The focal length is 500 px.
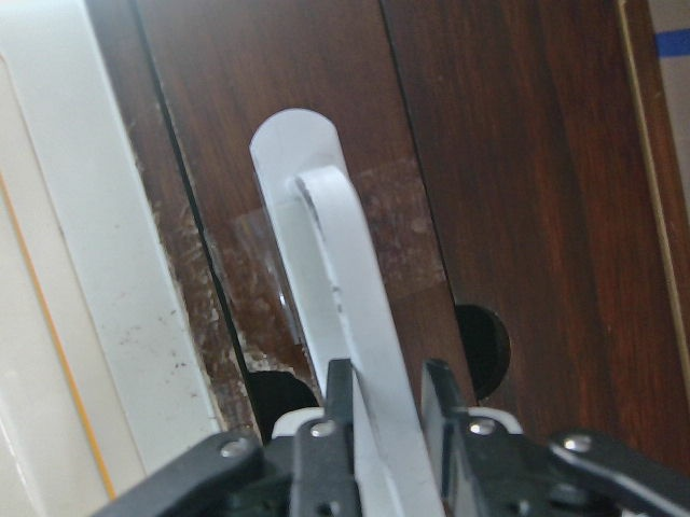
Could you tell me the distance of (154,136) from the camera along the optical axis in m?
0.16

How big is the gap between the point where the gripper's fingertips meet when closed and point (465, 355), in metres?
0.04

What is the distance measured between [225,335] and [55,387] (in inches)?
2.19

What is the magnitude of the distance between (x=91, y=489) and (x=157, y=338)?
0.05 meters

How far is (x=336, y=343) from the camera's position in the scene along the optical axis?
169 millimetres

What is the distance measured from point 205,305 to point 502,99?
131mm

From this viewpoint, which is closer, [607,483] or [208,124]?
[607,483]

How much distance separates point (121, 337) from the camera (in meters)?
0.17

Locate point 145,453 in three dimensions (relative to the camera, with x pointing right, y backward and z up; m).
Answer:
(-0.070, -0.169, -0.066)

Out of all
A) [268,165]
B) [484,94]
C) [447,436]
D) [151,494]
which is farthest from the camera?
[484,94]

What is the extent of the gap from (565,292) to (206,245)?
0.455 ft

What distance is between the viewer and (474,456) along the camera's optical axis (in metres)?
0.10

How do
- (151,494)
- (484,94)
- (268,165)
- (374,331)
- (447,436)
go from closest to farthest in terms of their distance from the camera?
(151,494) → (447,436) → (374,331) → (268,165) → (484,94)

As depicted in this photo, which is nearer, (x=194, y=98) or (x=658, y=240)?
(x=194, y=98)

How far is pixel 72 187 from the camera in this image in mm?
158

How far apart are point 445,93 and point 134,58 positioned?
0.10 meters

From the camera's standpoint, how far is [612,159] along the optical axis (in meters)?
0.20

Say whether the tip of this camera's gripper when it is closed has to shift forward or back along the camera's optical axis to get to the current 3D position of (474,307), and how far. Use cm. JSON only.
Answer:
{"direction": "forward", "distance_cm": 3.3}

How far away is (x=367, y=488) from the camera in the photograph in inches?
6.00

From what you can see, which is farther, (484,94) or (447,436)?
(484,94)

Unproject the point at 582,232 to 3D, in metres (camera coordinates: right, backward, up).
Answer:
(0.091, -0.201, 0.010)

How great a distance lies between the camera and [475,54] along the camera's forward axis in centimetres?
18.6

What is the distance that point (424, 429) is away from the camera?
0.487 feet

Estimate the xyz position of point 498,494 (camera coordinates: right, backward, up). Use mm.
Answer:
(23, -81, -38)

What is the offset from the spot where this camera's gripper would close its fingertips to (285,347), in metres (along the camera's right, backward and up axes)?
(-0.035, -0.014, 0.007)

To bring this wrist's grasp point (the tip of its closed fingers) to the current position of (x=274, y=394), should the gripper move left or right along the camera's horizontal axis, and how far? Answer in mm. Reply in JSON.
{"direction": "left", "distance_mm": 39}

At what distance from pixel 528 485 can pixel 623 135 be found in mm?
169
